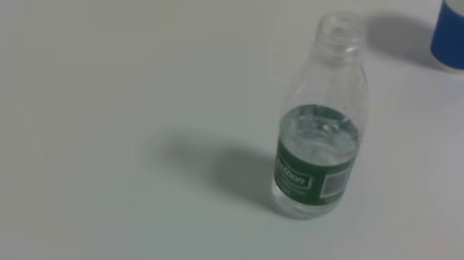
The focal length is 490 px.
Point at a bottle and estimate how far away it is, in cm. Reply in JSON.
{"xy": [324, 116], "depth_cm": 33.5}
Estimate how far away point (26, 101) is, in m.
0.532
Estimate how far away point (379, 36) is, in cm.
57.3
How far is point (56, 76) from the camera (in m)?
0.557
